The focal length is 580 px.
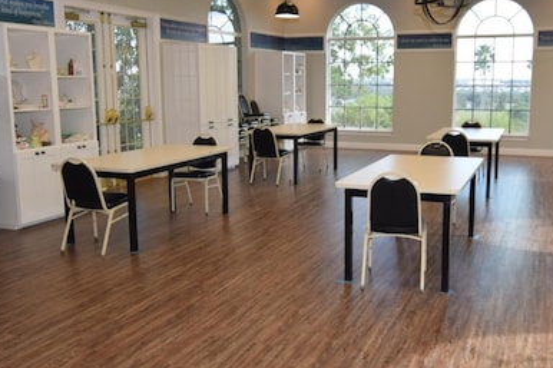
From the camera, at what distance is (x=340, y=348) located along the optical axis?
343 cm

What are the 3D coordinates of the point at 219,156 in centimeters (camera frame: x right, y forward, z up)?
(-64, 666, 31)

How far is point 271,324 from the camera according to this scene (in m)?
3.79

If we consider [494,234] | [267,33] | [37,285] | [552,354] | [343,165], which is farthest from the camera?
[267,33]

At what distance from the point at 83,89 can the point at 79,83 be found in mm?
91

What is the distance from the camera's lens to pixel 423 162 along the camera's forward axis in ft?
18.2

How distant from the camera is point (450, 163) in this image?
5438 millimetres

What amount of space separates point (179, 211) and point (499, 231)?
364 cm

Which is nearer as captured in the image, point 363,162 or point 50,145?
point 50,145

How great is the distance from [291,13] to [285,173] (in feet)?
8.55

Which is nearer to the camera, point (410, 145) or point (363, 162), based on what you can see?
point (363, 162)

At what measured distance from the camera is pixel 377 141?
1302 centimetres

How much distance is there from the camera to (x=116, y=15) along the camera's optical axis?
828 centimetres

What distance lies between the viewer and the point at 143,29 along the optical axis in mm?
8840

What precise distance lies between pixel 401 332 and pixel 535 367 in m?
0.80

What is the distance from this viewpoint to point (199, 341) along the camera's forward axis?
358cm

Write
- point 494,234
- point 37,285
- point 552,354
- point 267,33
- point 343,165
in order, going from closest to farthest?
point 552,354 < point 37,285 < point 494,234 < point 343,165 < point 267,33

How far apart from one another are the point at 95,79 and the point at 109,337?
5229mm

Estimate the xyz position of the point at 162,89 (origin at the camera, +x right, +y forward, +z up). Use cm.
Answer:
(-178, 922, 149)

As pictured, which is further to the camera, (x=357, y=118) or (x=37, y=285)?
(x=357, y=118)

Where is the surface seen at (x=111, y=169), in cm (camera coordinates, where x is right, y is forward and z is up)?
(-146, 523, 13)

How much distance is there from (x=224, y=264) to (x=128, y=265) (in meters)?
0.81

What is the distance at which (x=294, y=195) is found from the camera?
785 cm
